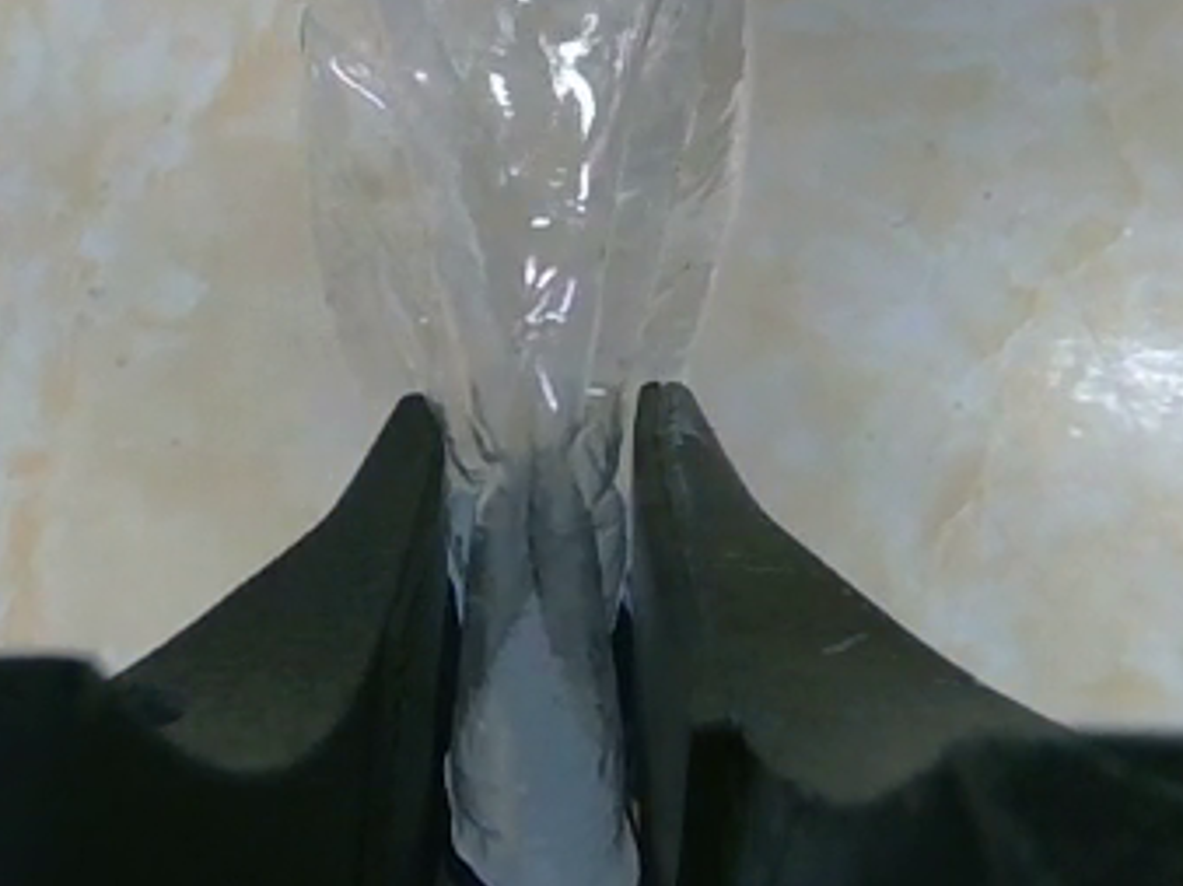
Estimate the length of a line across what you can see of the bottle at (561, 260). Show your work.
Actual size ~ 3.3 cm
Edges: (320, 247), (708, 269)
Apparent size = sqrt((708 - 320)**2 + (269 - 247)**2) = 389 px
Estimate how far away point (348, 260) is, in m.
0.127
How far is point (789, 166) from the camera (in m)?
0.332
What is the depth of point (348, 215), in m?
0.126
